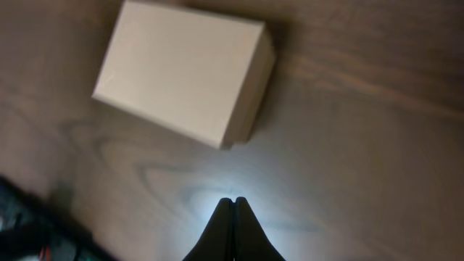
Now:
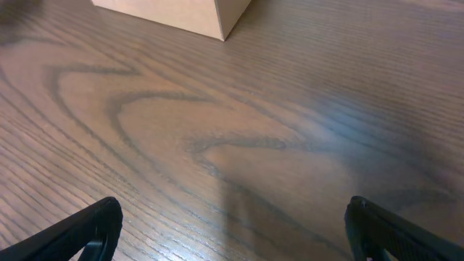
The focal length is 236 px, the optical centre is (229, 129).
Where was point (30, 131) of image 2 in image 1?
[143, 210]
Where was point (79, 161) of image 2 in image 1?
[177, 230]
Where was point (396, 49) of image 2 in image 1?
[371, 151]
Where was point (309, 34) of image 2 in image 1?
[306, 135]
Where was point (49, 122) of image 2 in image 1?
[151, 204]
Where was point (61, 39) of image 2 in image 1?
[134, 138]
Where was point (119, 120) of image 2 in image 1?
[191, 205]
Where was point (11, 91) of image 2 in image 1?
[121, 181]
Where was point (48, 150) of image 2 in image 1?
[157, 222]
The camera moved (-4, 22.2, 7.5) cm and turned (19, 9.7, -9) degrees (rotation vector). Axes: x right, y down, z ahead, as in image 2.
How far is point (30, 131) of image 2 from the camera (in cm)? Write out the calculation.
Match in image 1: (143, 210)
Lens distortion: small
Corrected for the turn = (143, 210) rotated by (-19, -9.7, 9) degrees = (48, 303)
Shift in y = 303 - 131 = 172 px
Pixels from centre = 303 - 129 = 174 px
Depth = (focal length × move down - pixels from centre × move ahead) / shift = (236 × 22.2 - 174 × 7.5) / 172 = (5239.2 - 1305) / 172 = 3934.2 / 172 = 22.9 cm
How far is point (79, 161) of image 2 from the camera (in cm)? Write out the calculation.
Match in image 1: (177, 230)
Lens distortion: small
Corrected for the turn = (177, 230) rotated by (-19, -9.7, 9) degrees = (86, 338)
Shift in y = 338 - 161 = 177 px
Pixels from centre = 338 - 129 = 209 px
Depth = (focal length × move down - pixels from centre × move ahead) / shift = (236 × 22.2 - 209 × 7.5) / 177 = (5239.2 - 1567.5) / 177 = 3671.7 / 177 = 20.7 cm
